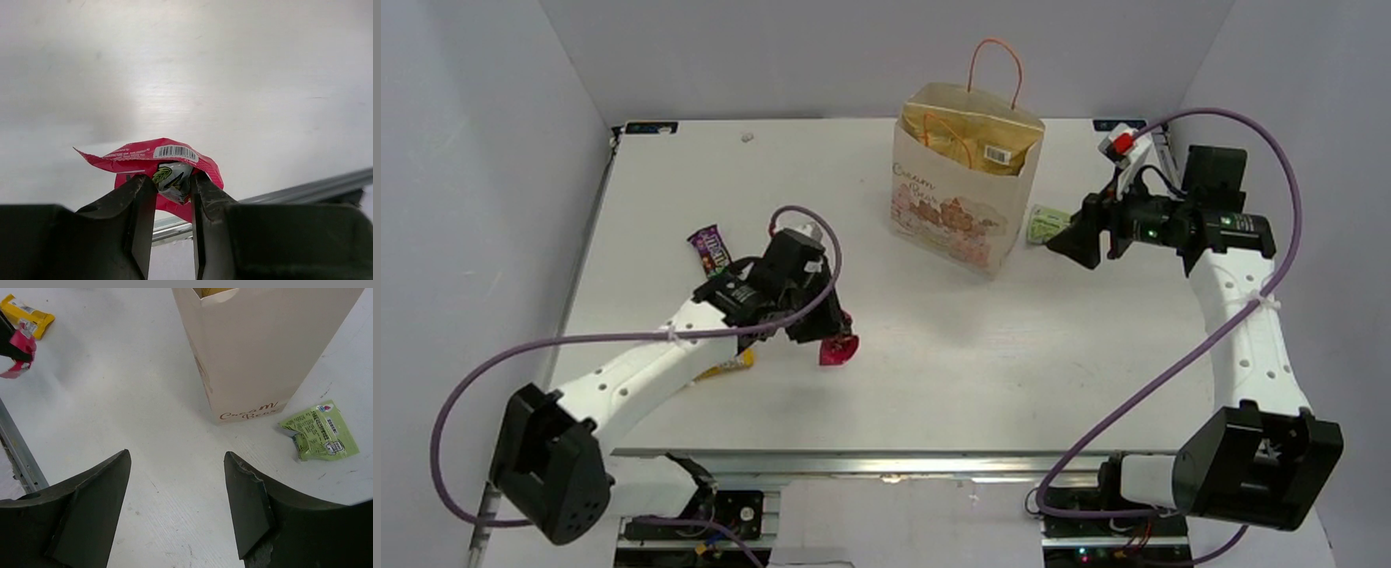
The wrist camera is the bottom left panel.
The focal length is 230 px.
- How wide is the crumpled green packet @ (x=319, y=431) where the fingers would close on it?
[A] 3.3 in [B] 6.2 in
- [A]
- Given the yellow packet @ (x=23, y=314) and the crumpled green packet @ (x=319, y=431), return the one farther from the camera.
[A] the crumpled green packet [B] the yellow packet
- [B]
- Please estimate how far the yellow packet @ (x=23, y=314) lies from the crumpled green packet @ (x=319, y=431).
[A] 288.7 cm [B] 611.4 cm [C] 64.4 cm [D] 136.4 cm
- [C]
